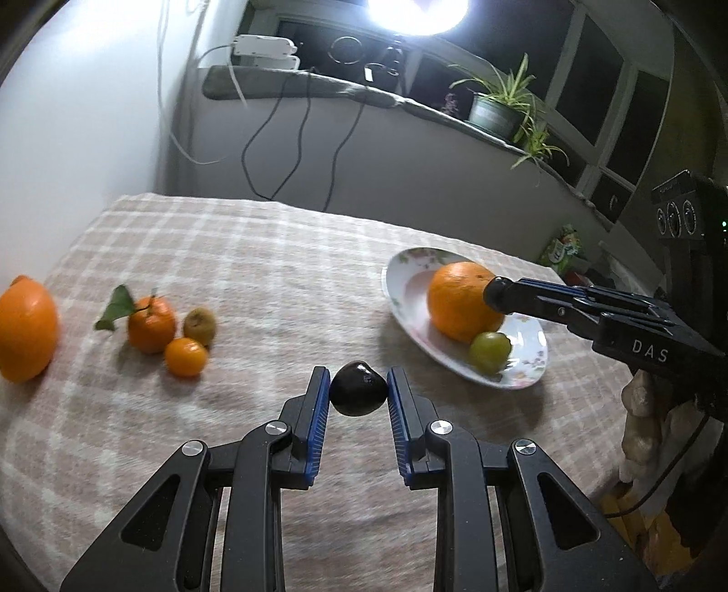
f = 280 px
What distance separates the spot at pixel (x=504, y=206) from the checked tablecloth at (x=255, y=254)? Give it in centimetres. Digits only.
75.1
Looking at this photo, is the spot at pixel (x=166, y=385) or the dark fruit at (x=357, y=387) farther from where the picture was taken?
spot at pixel (x=166, y=385)
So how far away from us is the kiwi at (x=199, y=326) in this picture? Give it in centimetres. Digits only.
16.2
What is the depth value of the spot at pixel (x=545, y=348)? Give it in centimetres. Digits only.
22.7
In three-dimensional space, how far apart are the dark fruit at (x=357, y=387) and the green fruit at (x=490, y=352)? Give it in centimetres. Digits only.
12.3
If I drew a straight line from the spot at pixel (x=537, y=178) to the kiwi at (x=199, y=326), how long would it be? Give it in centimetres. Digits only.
90.6
